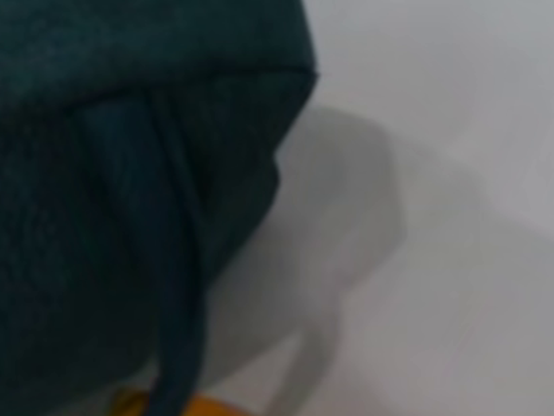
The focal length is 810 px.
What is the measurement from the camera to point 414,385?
0.30 metres

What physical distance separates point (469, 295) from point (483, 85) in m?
0.11

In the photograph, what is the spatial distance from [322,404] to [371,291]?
0.167ft

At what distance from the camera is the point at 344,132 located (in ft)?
1.21

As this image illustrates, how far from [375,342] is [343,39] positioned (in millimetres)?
157

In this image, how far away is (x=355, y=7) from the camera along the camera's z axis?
406mm

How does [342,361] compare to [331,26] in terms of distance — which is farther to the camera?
[331,26]

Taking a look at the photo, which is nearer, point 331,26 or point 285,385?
point 285,385

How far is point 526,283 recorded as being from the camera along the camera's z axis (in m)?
0.32

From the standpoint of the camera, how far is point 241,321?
1.060ft

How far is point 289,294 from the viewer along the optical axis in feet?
1.08

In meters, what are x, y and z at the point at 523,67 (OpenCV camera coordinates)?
(0.115, -0.065, 0.373)

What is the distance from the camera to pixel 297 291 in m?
0.33

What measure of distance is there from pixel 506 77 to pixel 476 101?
0.063 feet

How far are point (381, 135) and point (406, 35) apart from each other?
60 millimetres

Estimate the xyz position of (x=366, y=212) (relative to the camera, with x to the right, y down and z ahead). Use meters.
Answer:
(0.039, 0.002, 0.349)

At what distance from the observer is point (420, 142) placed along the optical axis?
0.36 metres

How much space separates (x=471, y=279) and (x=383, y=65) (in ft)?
0.39

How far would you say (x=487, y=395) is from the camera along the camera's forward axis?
11.69 inches

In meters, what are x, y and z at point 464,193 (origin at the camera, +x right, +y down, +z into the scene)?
(0.081, -0.006, 0.346)
